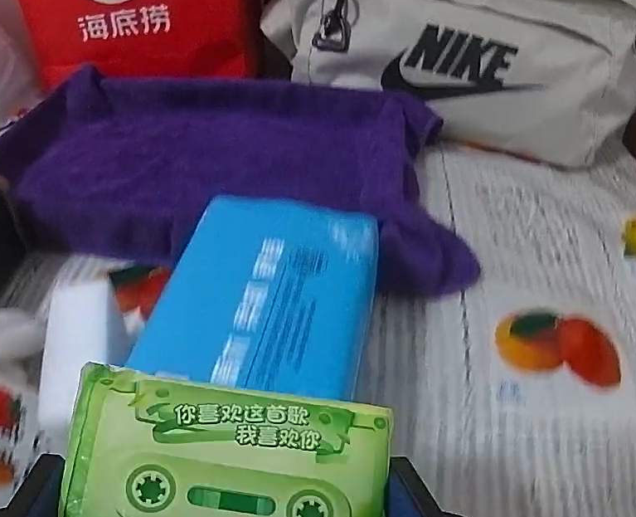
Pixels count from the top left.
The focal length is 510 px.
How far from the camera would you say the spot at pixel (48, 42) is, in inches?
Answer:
About 17.6 in
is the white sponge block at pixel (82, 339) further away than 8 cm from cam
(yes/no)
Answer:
Yes
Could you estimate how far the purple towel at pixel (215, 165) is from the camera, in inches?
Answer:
About 15.2 in
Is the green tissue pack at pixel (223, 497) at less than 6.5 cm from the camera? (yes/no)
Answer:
No
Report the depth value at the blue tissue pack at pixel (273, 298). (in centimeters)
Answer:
About 20.4 cm
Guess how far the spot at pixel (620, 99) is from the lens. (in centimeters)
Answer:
About 40.8 cm
